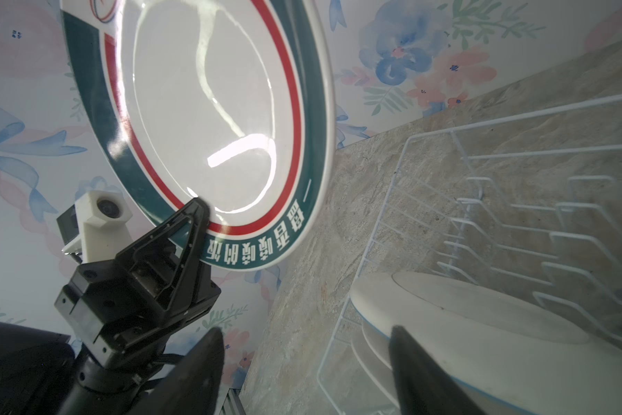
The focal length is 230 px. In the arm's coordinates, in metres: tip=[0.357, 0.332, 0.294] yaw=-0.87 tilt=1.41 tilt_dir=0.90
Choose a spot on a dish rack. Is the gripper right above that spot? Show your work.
Dish rack: at (518, 208)
Where the gripper would land: below the picture
Gap right in the picture: about 0.104 m
Gap up in the picture: about 0.179 m
Picture right, in the arm's axes = (cos(yaw), sin(yaw)) = (cos(-0.87), sin(-0.87)) = (0.645, -0.764)
Picture up, in the arm's axes = (-sin(yaw), cos(yaw)) = (0.764, 0.645)
Move = gap right * picture right + gap up * picture up = 0.104 * (0.645, -0.764) + 0.179 * (0.764, 0.645) = (0.204, 0.036) m
Target = tip + move = (0.357, 0.332) + (0.204, 0.036) = (0.561, 0.368) m
Length of the move = sqrt(0.204^2 + 0.036^2) = 0.207 m
Lined up (within 0.02 m)? 0.207 >= 0.02, so no
